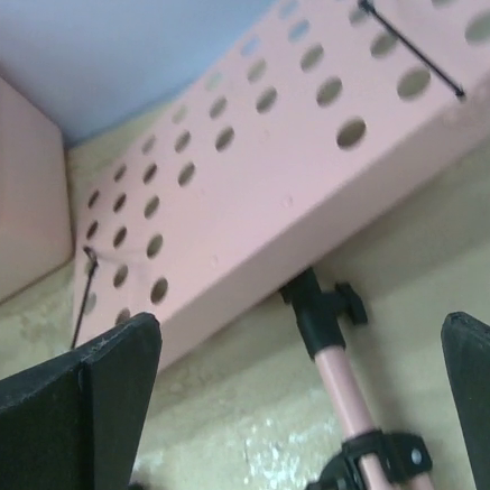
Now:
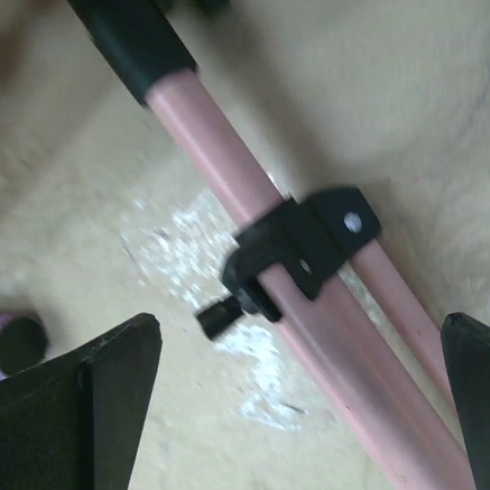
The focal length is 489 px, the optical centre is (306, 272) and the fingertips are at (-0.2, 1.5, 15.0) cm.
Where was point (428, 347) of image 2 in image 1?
out of view
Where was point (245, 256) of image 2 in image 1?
[352, 448]
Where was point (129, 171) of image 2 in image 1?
[271, 399]
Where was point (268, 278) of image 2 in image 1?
[366, 461]
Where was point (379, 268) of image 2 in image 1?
out of view
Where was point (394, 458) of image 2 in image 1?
out of view
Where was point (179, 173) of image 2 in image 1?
[306, 408]
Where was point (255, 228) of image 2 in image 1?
[356, 439]
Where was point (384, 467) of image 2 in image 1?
out of view
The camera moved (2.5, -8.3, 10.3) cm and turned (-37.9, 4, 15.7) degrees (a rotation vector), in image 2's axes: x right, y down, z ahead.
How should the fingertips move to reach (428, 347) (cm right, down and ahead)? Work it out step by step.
Same point in image 1: out of view, so can't triangulate
Depth ≈ 18.7 cm
Right of the camera = (x − centre x) × depth ÷ focal length = (428 − 306) × 18.7 ÷ 489 = 4.7 cm
Down from the camera = (y − centre y) × depth ÷ focal length = (347 − 272) × 18.7 ÷ 489 = 2.9 cm
Offset = (right, down, depth) − fingertips = (4.7, 2.9, 18.7) − (-0.2, 1.5, 15.0) = (4.9, 1.4, 3.7) cm
Between the fingers? no
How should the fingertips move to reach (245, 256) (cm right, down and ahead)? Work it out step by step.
Same point in image 1: (352, 448)
Lens distortion: small
With the camera's turn undone = (352, 448) rotated by (37.9, -4, -15.7) degrees = (317, 102)
Shift in y = 102 − 256 = -154 px
Pixels from centre = 102 − 272 = -170 px
Depth = (focal length × move down − pixels from centre × move ahead) ÷ shift = (489 × (-8.3) − (-170) × 10.3) ÷ (-154) = (-4058.7 − (-1751)) ÷ (-154) = -2307.7 ÷ (-154) = 15.0 cm
Right of the camera = (x − centre x) × depth ÷ focal length = (245 − 306) × 15.0 ÷ 489 = -1.9 cm
Down from the camera = (y − centre y) × depth ÷ focal length = (256 − 272) × 15.0 ÷ 489 = -0.5 cm
Offset = (right, down, depth) − fingertips = (-1.9, -0.5, 15.0) − (-0.2, 1.5, 15.0) = (-1.7, -2.0, 0.0) cm
Between the fingers? no
